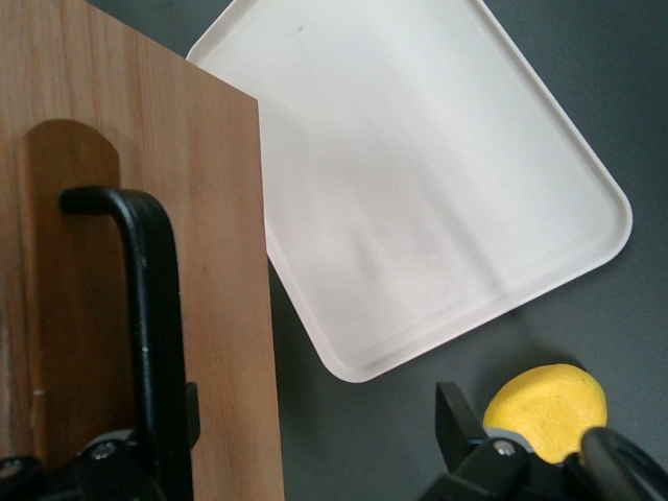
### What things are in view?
White tray, wooden panel, black handle, yellow lemon-like object, black gripper parts, dark surface.

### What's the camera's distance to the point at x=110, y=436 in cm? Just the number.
10.8

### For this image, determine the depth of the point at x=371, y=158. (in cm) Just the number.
35.3

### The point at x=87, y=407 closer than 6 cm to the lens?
No

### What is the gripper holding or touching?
The gripper at the lower right appears to be holding a yellow, lemon-like object.

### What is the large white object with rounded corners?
It is a shallow white tray.

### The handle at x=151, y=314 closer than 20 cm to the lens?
Yes

